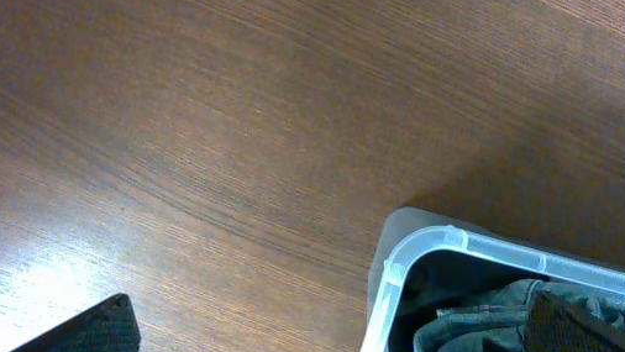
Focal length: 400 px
From the lens, the spot at pixel (x=448, y=15) is about 0.31 m away.
When the spot at pixel (x=544, y=111) and the spot at pixel (x=477, y=253) are compared by camera distance, the farther is the spot at pixel (x=544, y=111).
As the crow flies, the spot at pixel (x=544, y=111) to the spot at pixel (x=477, y=253) is 0.18 m.
A straight line from the spot at pixel (x=597, y=180) to the spot at pixel (x=114, y=159) would be 0.40 m long.
The z-distance from the camera to the spot at pixel (x=114, y=159) is 0.34 m.
